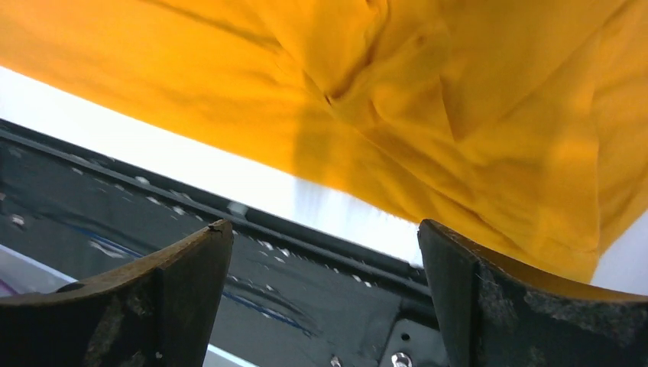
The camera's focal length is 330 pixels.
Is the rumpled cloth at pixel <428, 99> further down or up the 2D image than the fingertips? Up
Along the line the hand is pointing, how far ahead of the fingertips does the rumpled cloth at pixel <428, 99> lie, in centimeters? 8.0 centimeters
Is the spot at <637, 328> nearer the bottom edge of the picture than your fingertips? Yes
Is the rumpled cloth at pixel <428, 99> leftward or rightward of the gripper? Right
